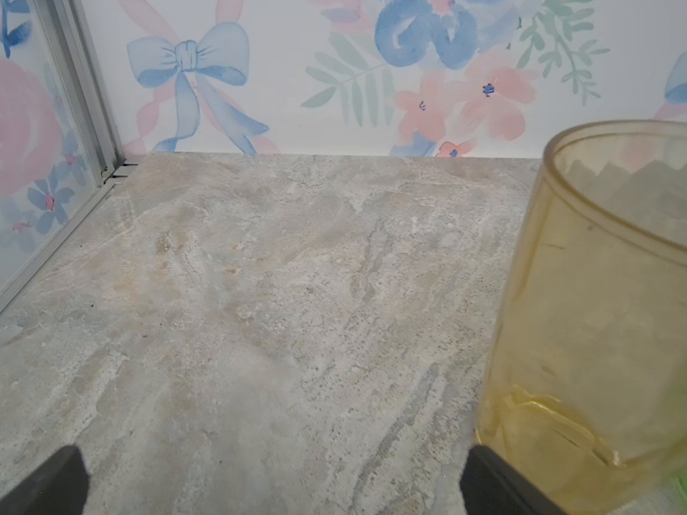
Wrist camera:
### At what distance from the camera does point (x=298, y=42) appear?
15.8 in

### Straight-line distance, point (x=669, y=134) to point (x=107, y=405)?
10.7 in

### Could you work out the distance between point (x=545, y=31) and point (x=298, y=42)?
9.5 in

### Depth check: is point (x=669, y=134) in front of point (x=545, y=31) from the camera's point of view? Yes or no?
Yes

